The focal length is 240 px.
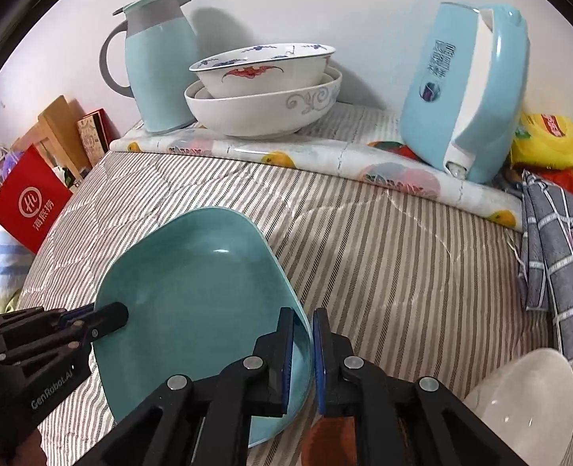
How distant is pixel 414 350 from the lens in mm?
139

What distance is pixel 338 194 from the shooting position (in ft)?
0.740

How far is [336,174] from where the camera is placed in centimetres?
23.0

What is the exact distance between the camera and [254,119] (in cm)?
22.2

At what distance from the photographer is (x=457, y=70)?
0.145m

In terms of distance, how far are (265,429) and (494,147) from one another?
30.2 cm

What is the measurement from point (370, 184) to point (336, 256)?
90mm

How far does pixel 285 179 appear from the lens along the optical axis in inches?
9.59

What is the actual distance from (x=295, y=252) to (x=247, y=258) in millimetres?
53

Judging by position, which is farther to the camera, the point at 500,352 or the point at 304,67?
the point at 304,67

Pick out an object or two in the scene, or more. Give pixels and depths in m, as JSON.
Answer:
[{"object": "brown dish", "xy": [330, 455], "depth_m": 0.096}]

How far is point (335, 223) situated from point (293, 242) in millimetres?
40

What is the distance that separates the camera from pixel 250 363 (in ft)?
0.235

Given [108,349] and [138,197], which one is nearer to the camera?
[108,349]

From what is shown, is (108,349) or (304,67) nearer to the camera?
(108,349)

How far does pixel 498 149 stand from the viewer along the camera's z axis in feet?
0.570

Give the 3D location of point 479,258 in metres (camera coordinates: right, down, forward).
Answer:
(0.177, 0.020, 0.172)

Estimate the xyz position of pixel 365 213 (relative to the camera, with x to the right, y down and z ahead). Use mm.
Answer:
(71, -18, 211)
